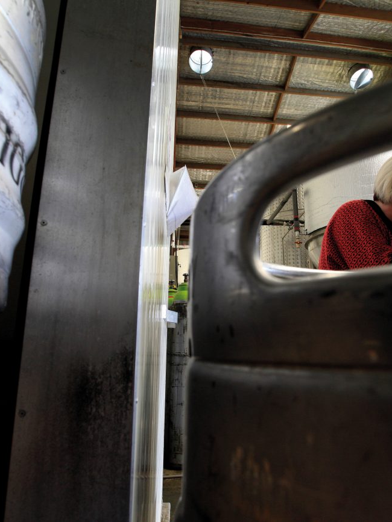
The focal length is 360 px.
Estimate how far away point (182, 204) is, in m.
1.573
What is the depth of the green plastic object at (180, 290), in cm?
342.2
